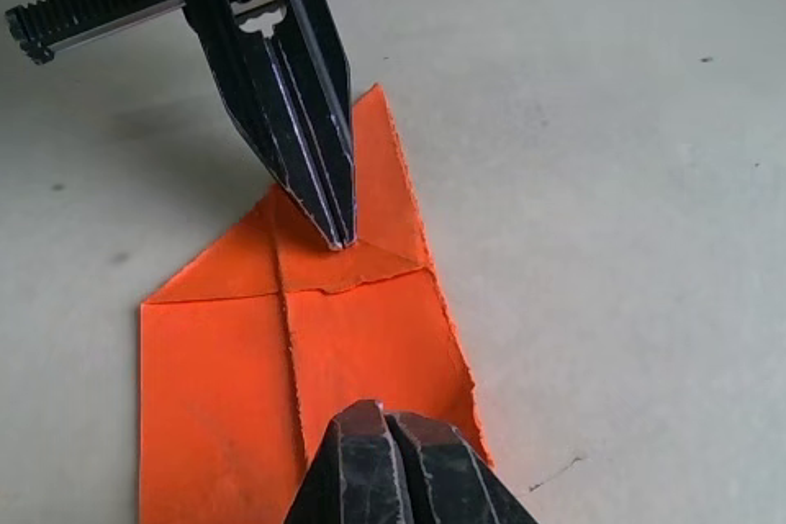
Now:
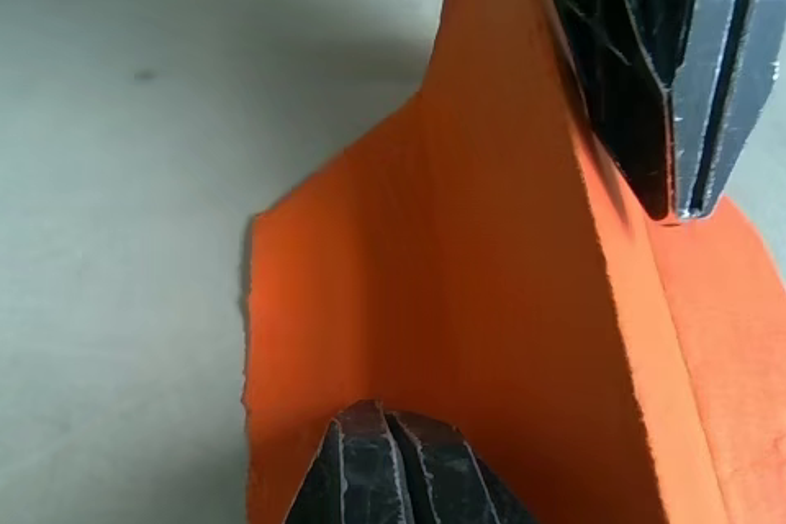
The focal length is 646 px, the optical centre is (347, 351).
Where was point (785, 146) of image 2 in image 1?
[680, 186]
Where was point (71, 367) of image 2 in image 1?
[86, 505]
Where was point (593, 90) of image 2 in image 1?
moved
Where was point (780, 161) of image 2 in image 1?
[677, 200]
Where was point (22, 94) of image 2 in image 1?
[30, 290]
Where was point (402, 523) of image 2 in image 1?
on the gripper
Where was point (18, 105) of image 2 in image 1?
[28, 300]
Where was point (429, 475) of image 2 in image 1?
on the gripper
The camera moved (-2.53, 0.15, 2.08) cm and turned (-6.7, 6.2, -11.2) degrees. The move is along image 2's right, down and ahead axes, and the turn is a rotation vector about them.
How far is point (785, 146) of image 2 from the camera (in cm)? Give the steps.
Match in image 1: (680, 186)
Lens distortion: small
Corrected for the turn = (680, 186) rotated by (6.7, -6.2, 11.2) degrees = (637, 175)
Disparity in x = 637 - 785 = -148 px
Pixels from centre = 637 - 347 = 290 px
Depth = (focal length · move right - pixels from centre · move ahead) / disparity = (646 · (-2.53) - 290 · 2.08) / (-148) = (-1634.38 - 603.2) / (-148) = -2237.58 / (-148) = 15.1 cm
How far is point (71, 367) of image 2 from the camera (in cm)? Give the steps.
Match in image 1: (86, 505)
Lens distortion: small
Corrected for the turn = (86, 505) rotated by (6.7, -6.2, 11.2) degrees = (-13, 371)
Disparity in x = -13 - 71 = -84 px
Pixels from centre = -13 - 347 = -360 px
Depth = (focal length · move right - pixels from centre · move ahead) / disparity = (646 · (-2.53) - (-360) · 2.08) / (-84) = (-1634.38 - (-748.8)) / (-84) = -885.58 / (-84) = 10.5 cm
